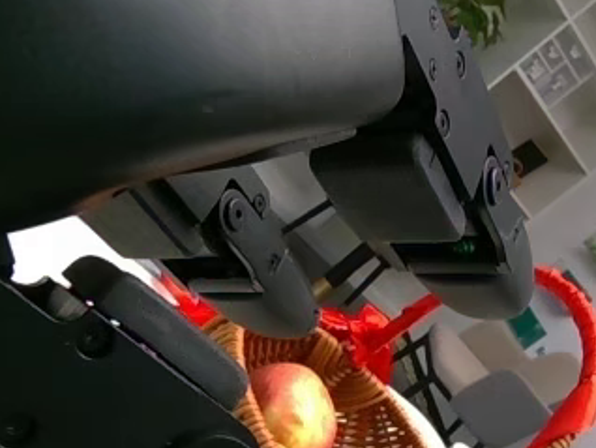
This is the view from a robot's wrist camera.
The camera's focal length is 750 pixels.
[request] What's the distance from my viewpoint to the spot at pixel x=540, y=173 (m)? No need to be exact.
[reply] 4.1
[request] How far is it from the spot at pixel x=476, y=424 over to the spot at pixel x=8, y=319 (m)? No need to be exact.
[reply] 3.0
[request] How much farther from the camera is the spot at pixel x=476, y=424 than the spot at pixel x=8, y=319 (m)? No need to be exact.
[reply] 2.8
[request] How far away does the spot at pixel x=222, y=373 sit from the point where this was shot (m)? No need to be exact.
[reply] 0.1
[request] Which is closer to where the photo was taken from, the spot at pixel x=60, y=403 or the spot at pixel x=557, y=180?
[reply] spot at pixel x=60, y=403
[request] Guess how far the spot at pixel x=548, y=372 is from the lens. Use m. No need to be exact.
[reply] 3.1
